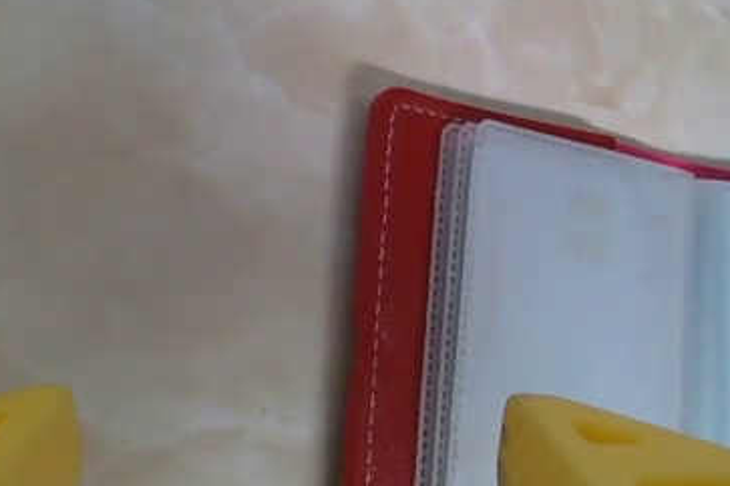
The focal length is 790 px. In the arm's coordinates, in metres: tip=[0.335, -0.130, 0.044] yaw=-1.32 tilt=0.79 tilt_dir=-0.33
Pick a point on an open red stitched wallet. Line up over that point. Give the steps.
Open red stitched wallet: at (580, 296)
Going straight down, the gripper lands at: (190, 396)
Gap right in the image: about 0.075 m
Gap up in the image: about 0.016 m
Image right, in the arm's axes = (cos(yaw), sin(yaw)) = (cos(-1.32), sin(-1.32)) = (0.248, -0.969)
Image up, in the arm's axes = (-sin(yaw), cos(yaw)) = (0.969, 0.248)
Move = gap right * image right + gap up * image up = 0.075 * (0.248, -0.969) + 0.016 * (0.969, 0.248) = (0.034, -0.069) m
Goal = tip + move = (0.335, -0.130) + (0.034, -0.069) = (0.369, -0.199) m
Distance to move = sqrt(0.034^2 + (-0.069)^2) = 0.077 m
Lined up before moving (within 0.02 m)? 0.077 >= 0.02, so no
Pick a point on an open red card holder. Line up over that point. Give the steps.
Open red card holder: at (389, 316)
Going straight down, the gripper lands at: (190, 396)
Gap right in the image: about 0.034 m
Gap up in the image: about 0.012 m
Image right, in the arm's axes = (cos(yaw), sin(yaw)) = (cos(-1.32), sin(-1.32)) = (0.248, -0.969)
Image up, in the arm's axes = (-sin(yaw), cos(yaw)) = (0.969, 0.248)
Move = gap right * image right + gap up * image up = 0.034 * (0.248, -0.969) + 0.012 * (0.969, 0.248) = (0.020, -0.030) m
Goal = tip + move = (0.335, -0.130) + (0.020, -0.030) = (0.355, -0.160) m
Distance to move = sqrt(0.020^2 + (-0.030)^2) = 0.036 m
Lined up before moving (within 0.02 m)? 0.036 >= 0.02, so no
